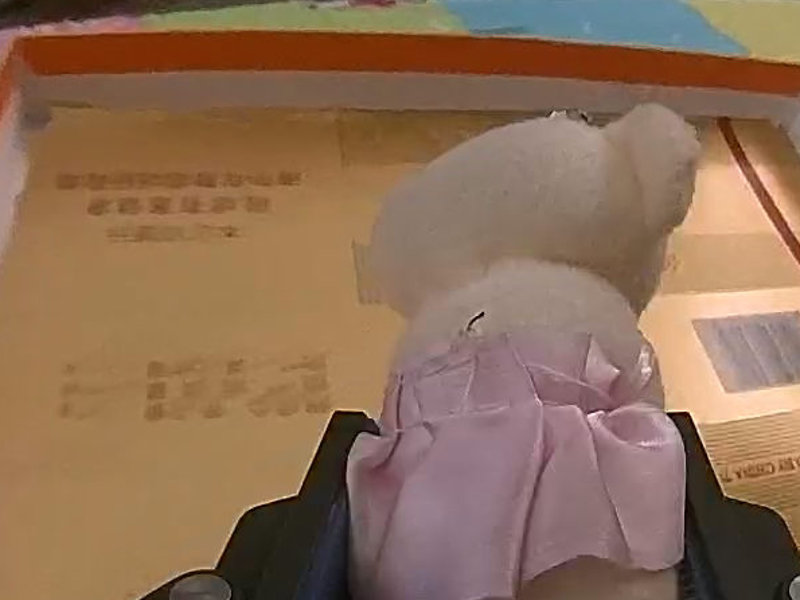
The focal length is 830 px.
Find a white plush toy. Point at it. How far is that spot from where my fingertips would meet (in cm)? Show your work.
Where the fingertips would meet: pixel (517, 435), depth ≈ 13.1 cm
White plush toy: pixel (515, 505), depth ≈ 8.5 cm
Forward = object depth − fingertip depth = 8.5 − 13.1 = -4.6 cm
Right of the fingertips ≈ 0.0 cm
Down from the fingertips ≈ -0.4 cm
Straight-line distance = √(forward² + right² + down²) = √((-4.6)² + 0.0² + (-0.4)²) = 4.6 cm
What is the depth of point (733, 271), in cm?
26.0
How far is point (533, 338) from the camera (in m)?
0.10
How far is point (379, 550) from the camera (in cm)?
8.8
